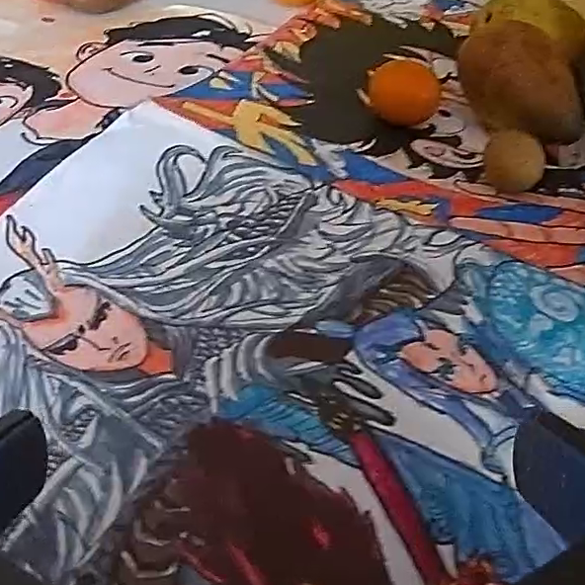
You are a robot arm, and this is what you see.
Query: In the robot's view, is the small orange at (x=402, y=87) narrower than 20 mm? (yes/no)
Result: no
Query: Tell me which way the small orange at (x=402, y=87) should move sideways to be centred in the frame.
Result: left
